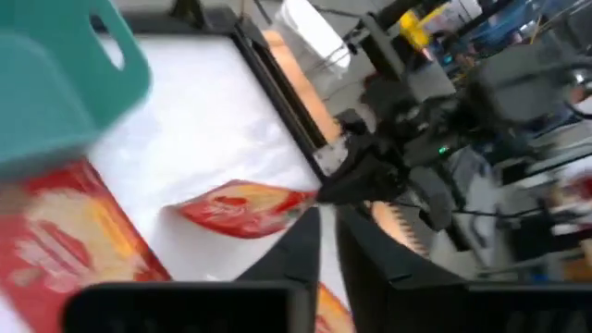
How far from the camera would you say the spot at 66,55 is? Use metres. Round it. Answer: 0.32m, roughly.
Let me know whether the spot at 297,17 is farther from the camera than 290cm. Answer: No.
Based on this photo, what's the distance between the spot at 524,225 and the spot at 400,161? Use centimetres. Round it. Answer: ~439cm
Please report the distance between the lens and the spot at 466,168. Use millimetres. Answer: About 967mm.
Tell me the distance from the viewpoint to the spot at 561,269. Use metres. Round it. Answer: Estimated at 2.45m.
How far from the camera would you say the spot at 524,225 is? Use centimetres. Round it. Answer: Maybe 369cm.
